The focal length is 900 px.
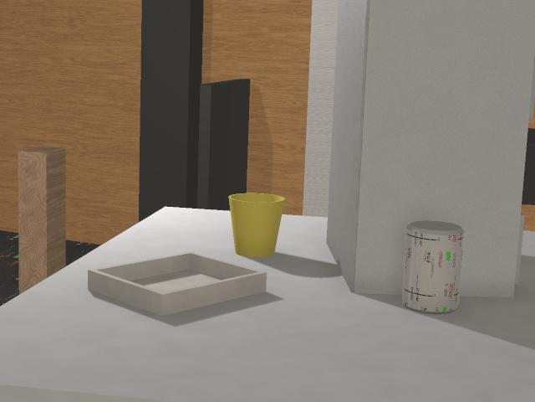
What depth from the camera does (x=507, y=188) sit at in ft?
4.06

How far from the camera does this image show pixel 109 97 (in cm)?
477.5

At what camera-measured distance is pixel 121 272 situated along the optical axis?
1249 mm

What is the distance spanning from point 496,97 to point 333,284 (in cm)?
34.4

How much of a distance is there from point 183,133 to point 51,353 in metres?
3.15

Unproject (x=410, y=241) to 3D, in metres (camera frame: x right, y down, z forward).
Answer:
(0.185, 0.053, 1.170)

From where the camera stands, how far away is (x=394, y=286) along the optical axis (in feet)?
4.11

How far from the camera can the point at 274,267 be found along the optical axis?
1383mm

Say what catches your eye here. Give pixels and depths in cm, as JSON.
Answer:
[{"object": "can", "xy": [432, 267], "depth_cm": 115.2}, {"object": "cup", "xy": [256, 223], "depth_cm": 142.6}]

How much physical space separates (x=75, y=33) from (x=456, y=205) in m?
3.90

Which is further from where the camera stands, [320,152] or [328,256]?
[320,152]

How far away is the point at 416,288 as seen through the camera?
3.824ft

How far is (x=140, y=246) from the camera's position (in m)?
1.49

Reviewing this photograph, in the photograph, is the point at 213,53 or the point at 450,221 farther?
the point at 213,53

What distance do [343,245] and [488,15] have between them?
38.9 cm

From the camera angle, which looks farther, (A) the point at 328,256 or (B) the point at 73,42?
(B) the point at 73,42

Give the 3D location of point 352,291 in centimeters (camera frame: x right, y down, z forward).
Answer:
(11.8, 12.5, 125.8)

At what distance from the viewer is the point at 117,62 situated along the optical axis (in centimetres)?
472.6
